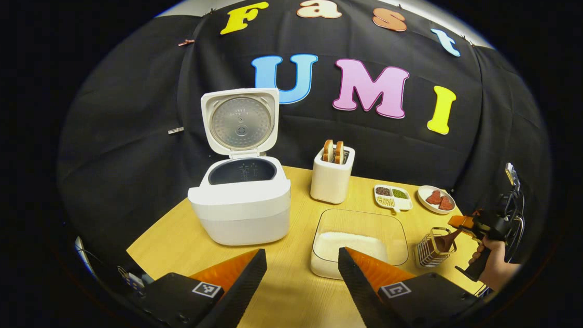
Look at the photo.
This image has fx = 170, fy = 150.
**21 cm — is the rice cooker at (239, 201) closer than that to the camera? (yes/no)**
no

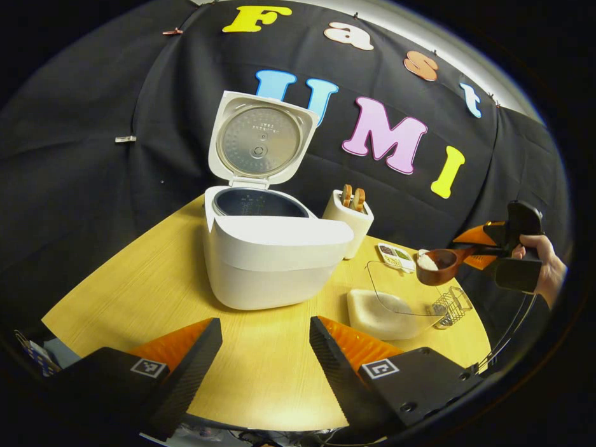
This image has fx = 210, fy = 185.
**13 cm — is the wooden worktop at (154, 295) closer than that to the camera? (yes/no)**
no

